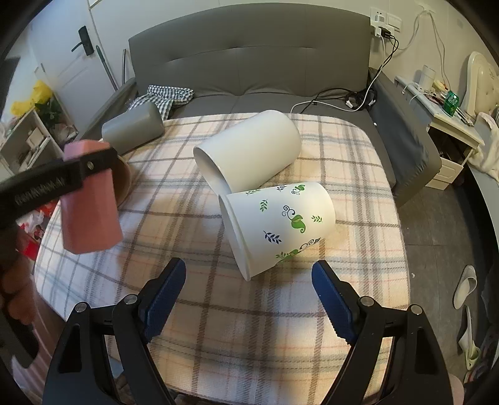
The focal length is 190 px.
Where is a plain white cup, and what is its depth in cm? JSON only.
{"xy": [249, 150], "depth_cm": 16.7}
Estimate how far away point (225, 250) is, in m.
0.182
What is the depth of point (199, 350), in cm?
13.1
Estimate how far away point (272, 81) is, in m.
0.696
